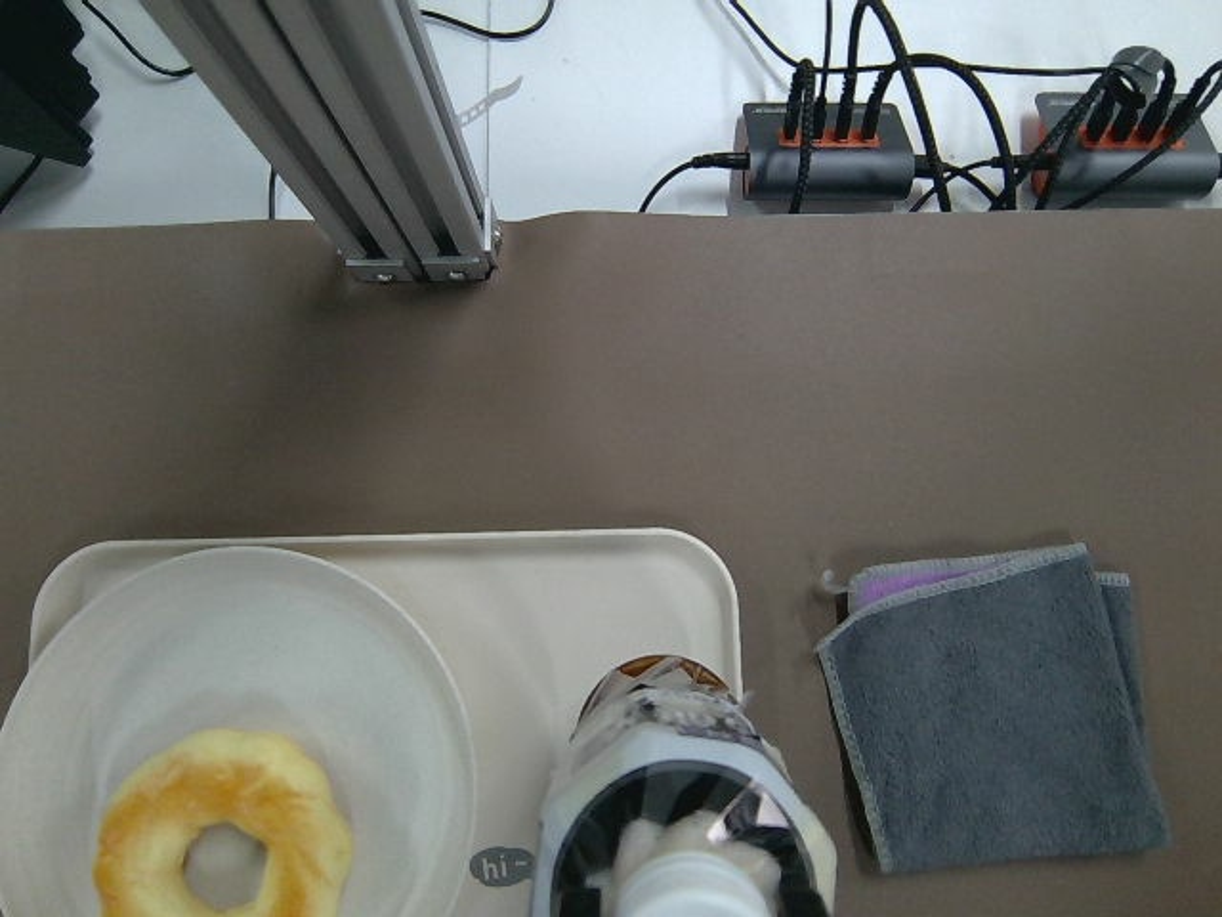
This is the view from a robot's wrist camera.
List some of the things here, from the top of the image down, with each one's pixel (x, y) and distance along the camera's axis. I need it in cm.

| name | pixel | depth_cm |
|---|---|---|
| black USB hub | [881, 167] | 50.0 |
| white tray | [526, 625] | 39.1 |
| white plate | [298, 646] | 38.6 |
| gray cloth | [986, 709] | 37.8 |
| bread ring | [264, 784] | 35.2 |
| clear plastic bottle | [665, 799] | 19.1 |

